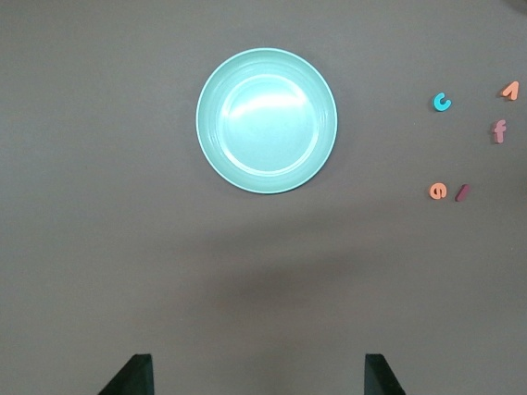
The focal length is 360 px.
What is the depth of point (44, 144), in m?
0.522
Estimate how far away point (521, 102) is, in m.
0.526
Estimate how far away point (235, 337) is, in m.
0.596
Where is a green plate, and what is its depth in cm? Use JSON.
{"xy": [266, 117], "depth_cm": 51.7}
